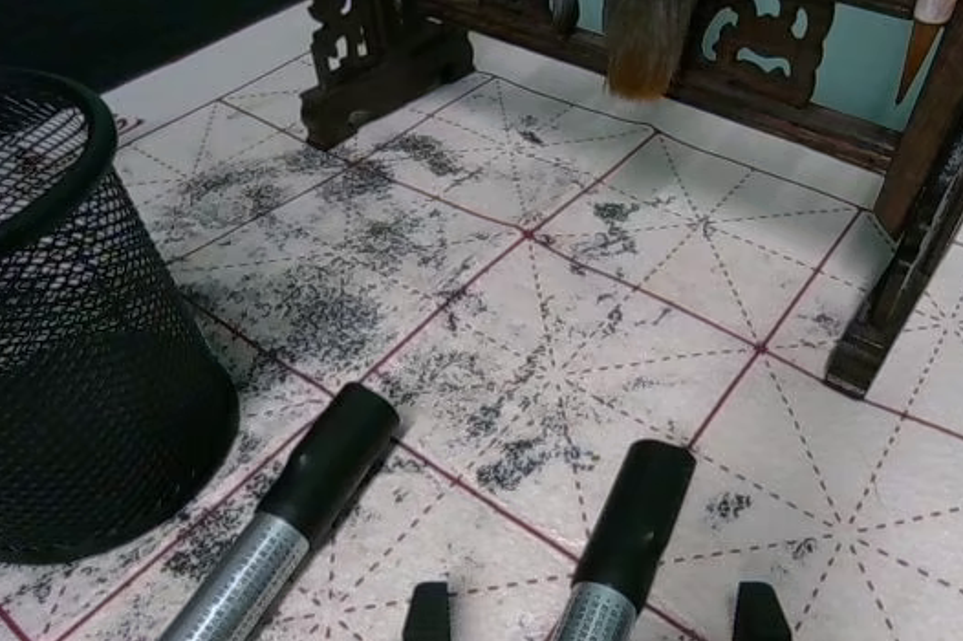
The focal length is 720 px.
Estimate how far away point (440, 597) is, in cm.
15.9
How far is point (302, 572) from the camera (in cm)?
19.4
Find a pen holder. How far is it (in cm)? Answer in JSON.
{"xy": [70, 323], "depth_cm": 15.8}
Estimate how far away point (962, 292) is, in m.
0.264
